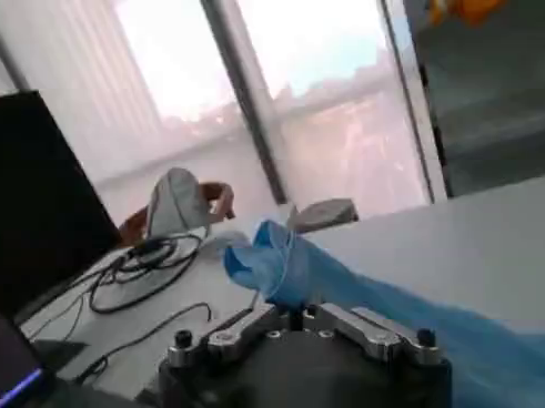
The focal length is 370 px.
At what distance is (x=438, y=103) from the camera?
53.95 inches

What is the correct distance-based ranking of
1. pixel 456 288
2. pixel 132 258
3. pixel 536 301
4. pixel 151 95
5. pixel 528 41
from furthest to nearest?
pixel 151 95
pixel 528 41
pixel 132 258
pixel 456 288
pixel 536 301

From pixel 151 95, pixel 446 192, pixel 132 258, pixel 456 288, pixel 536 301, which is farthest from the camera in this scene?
pixel 151 95

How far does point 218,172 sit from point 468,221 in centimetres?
157.7

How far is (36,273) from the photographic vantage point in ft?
1.972

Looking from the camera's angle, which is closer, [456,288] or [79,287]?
[456,288]

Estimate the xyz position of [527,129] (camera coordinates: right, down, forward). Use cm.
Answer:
(69.5, -20.4, 99.5)

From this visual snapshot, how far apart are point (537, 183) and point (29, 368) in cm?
75.0

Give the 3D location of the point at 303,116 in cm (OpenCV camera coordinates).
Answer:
(14.5, -40.9, 173.0)

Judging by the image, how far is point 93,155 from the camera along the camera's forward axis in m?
2.116

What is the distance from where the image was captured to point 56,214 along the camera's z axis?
65.9 cm

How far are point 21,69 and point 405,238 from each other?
7.648 ft

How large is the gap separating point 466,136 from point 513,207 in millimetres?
645

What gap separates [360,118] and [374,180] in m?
0.300

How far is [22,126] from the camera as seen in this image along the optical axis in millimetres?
644

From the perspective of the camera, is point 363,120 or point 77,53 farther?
point 77,53

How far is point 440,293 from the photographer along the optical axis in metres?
0.394

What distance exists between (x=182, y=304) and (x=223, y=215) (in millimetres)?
841

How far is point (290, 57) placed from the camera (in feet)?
5.390

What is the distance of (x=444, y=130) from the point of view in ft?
3.918

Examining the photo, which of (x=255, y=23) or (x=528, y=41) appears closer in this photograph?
(x=528, y=41)

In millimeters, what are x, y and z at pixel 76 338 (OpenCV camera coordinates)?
(-333, 228, 611)

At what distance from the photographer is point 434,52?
4.299ft
